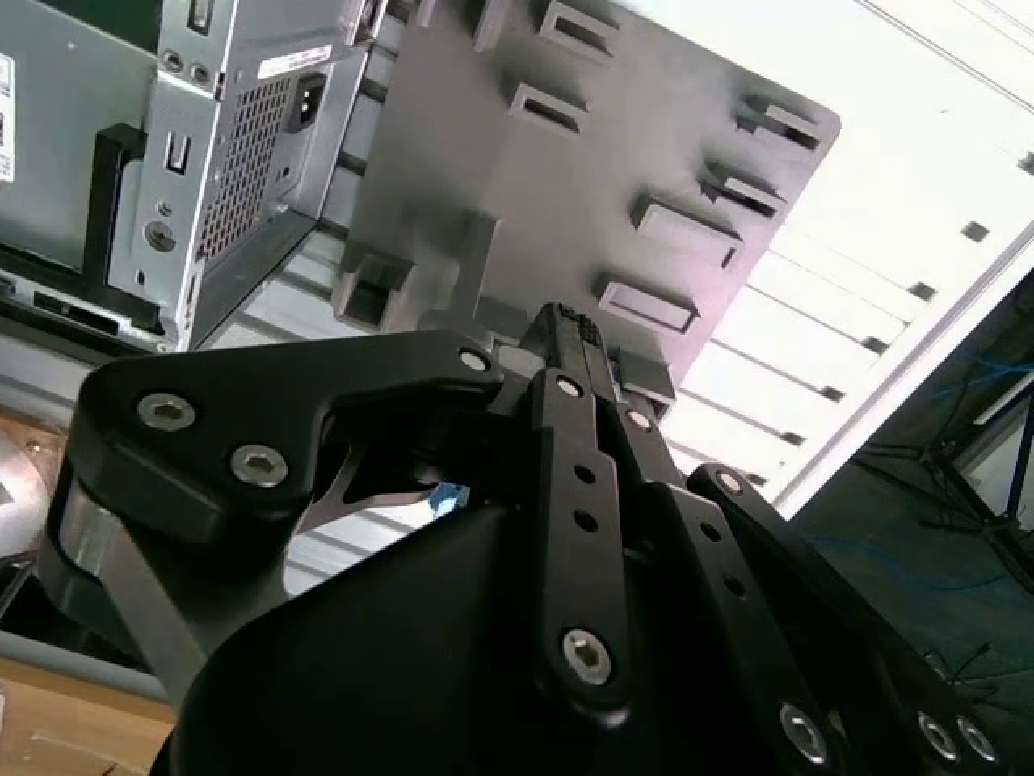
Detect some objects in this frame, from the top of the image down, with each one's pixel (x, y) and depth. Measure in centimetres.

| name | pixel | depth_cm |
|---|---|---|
| round metal part | [172, 60] | 16.0 |
| round metal part | [197, 71] | 16.1 |
| gray plastic panel | [600, 139] | 32.4 |
| metal computer case | [162, 172] | 17.5 |
| round metal part | [157, 235] | 18.8 |
| round metal part | [470, 359] | 11.8 |
| round metal part | [162, 411] | 7.6 |
| round metal part | [257, 466] | 7.4 |
| round metal part | [582, 650] | 6.6 |
| round metal part | [798, 728] | 6.5 |
| round metal part | [934, 734] | 7.8 |
| round metal part | [971, 734] | 8.1 |

